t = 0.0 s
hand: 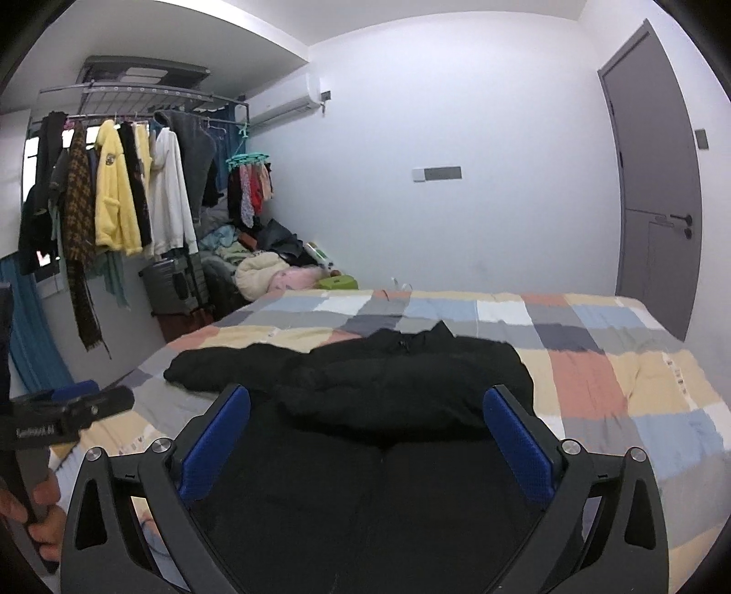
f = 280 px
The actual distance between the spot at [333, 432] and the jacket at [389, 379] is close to 0.13 meters.
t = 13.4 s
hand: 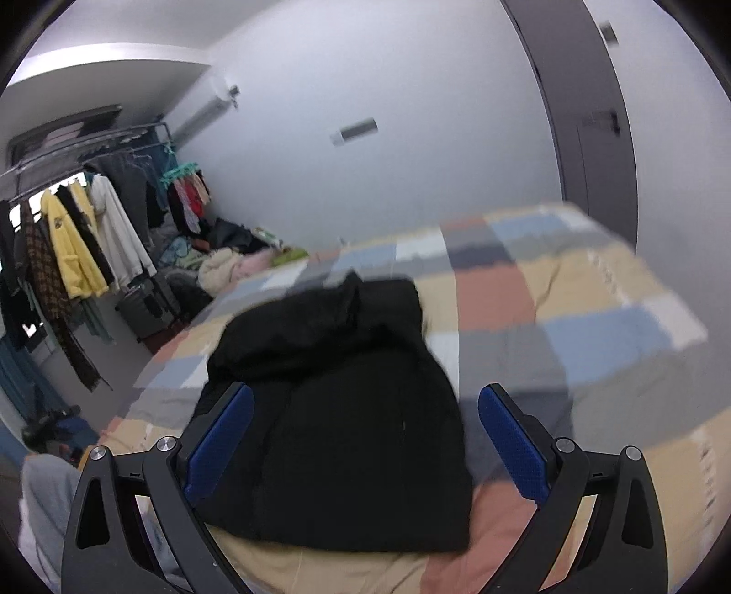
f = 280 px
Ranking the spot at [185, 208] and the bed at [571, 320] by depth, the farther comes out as the spot at [185, 208].
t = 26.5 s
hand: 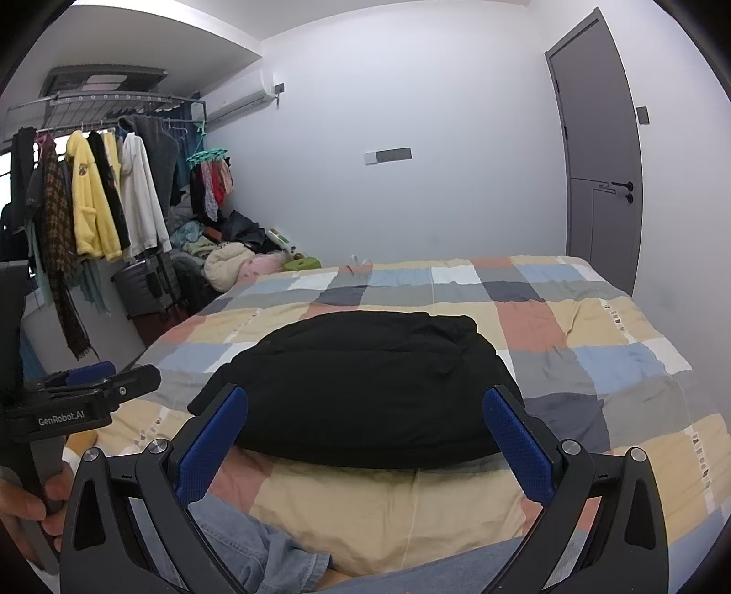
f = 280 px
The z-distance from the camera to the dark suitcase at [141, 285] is 1.65 meters.
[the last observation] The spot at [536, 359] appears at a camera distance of 0.56 meters.
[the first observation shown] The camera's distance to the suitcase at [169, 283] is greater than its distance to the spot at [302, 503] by 1.43 meters.
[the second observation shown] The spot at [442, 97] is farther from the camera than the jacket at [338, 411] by 1.06 meters.
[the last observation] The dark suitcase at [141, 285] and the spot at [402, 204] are 2.13 meters apart.
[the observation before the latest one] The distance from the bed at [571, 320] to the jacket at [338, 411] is 0.47 meters.
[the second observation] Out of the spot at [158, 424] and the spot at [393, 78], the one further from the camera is the spot at [393, 78].
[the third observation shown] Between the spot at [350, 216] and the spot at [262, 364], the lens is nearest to the spot at [262, 364].
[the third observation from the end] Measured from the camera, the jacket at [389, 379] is 0.47 meters away.
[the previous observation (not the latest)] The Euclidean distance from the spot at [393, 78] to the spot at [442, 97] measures 0.36 meters.
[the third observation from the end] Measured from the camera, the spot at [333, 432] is 0.44 meters away.
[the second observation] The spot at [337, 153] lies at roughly 1.87 meters from the camera.
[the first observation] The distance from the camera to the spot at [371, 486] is 0.32 meters.
